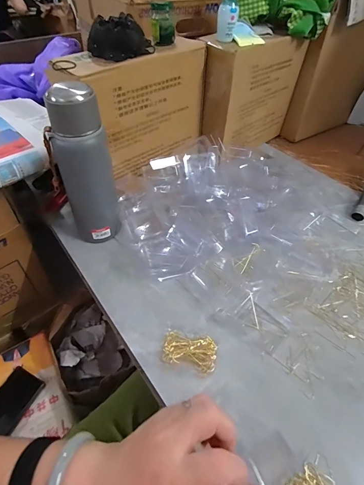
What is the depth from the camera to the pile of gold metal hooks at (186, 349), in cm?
39.0
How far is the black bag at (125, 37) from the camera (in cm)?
48.0
